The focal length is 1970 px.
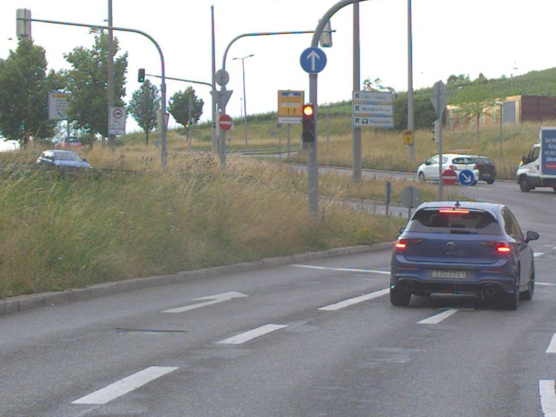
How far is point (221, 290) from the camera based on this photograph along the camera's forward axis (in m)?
28.7

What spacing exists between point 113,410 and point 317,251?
25.8m

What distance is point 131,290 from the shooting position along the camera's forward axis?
2767 centimetres

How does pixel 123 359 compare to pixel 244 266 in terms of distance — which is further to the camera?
pixel 244 266

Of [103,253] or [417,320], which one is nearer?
[417,320]

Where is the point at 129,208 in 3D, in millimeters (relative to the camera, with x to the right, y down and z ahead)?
(-2404, 5, 31978)

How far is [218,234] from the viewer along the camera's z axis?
34140 millimetres

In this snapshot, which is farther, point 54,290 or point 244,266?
point 244,266

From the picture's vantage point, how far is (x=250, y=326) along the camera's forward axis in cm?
2166

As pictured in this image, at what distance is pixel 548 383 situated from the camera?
15998 mm

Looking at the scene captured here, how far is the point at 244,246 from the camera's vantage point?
34799mm

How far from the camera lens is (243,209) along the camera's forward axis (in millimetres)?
35743

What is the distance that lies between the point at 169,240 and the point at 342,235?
10213 millimetres

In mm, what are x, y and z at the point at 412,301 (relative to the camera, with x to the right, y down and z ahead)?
(1856, 1271, 27035)

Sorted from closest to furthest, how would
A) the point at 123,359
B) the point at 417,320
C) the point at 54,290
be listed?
the point at 123,359 < the point at 417,320 < the point at 54,290

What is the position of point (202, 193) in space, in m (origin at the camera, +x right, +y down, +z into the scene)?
(-1.43, -0.28, 37.14)

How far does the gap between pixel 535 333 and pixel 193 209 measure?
12874mm

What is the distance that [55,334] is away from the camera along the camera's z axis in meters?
20.0

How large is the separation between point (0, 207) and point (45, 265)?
2.21 meters

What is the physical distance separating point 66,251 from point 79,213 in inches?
78.9

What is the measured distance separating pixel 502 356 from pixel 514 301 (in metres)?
9.18

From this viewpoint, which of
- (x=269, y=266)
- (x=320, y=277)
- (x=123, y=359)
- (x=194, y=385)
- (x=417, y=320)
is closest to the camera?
(x=194, y=385)

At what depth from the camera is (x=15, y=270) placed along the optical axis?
76.2ft
